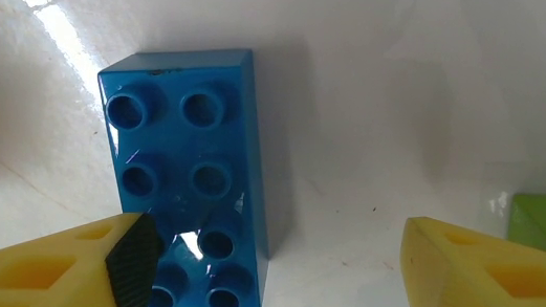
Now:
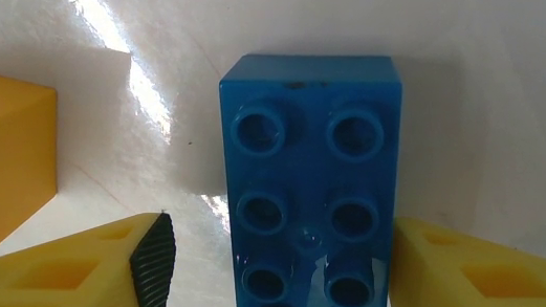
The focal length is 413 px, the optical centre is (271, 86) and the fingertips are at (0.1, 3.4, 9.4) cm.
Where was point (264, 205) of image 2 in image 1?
[139, 174]
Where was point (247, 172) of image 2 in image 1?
[123, 147]
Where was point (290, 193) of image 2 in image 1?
[160, 162]
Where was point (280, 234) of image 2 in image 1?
[155, 198]
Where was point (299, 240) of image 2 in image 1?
[171, 202]
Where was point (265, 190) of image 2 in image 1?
[138, 160]
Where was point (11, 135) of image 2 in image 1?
out of view
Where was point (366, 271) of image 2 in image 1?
[228, 225]
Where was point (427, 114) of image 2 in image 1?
[287, 95]
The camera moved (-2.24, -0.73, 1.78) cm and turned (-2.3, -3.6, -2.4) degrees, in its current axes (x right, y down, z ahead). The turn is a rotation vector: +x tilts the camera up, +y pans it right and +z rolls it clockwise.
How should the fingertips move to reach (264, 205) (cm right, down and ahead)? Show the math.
In image 1: (139, 174)
Lens distortion: small
Corrected for the turn = (139, 174) rotated by (2.3, 3.6, 2.4) degrees = (165, 150)
Shift in x = 165 - 264 = -99 px
Pixels from centre = 165 - 271 = -106 px
Depth = (focal length * move right - pixels from centre * move ahead) / shift = (413 * (-2.24) - (-106) * 1.78) / (-99) = (-925.12 - (-188.68)) / (-99) = -736.44 / (-99) = 7.4 cm
Right of the camera = (x - centre x) * depth / focal length = (264 - 271) * 7.4 / 413 = -0.1 cm
Down from the camera = (y - centre y) * depth / focal length = (205 - 86) * 7.4 / 413 = 2.1 cm
Offset = (right, down, depth) - fingertips = (-0.1, 2.1, 7.4) - (0.1, 3.4, 9.4) = (-0.2, -1.3, -2.0) cm
Between the fingers? no
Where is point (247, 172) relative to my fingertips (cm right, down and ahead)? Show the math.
In image 1: (123, 147)
Lens distortion: small
Corrected for the turn = (123, 147) rotated by (2.3, 3.6, 2.4) degrees = (150, 124)
Shift in x = 150 - 247 = -97 px
Pixels from centre = 150 - 271 = -121 px
Depth = (focal length * move right - pixels from centre * move ahead) / shift = (413 * (-2.24) - (-121) * 1.78) / (-97) = (-925.12 - (-215.38)) / (-97) = -709.74 / (-97) = 7.3 cm
Right of the camera = (x - centre x) * depth / focal length = (247 - 271) * 7.3 / 413 = -0.4 cm
Down from the camera = (y - centre y) * depth / focal length = (172 - 86) * 7.3 / 413 = 1.5 cm
Offset = (right, down, depth) - fingertips = (-0.4, 1.5, 7.3) - (0.1, 3.4, 9.4) = (-0.5, -1.9, -2.1) cm
Between the fingers? no
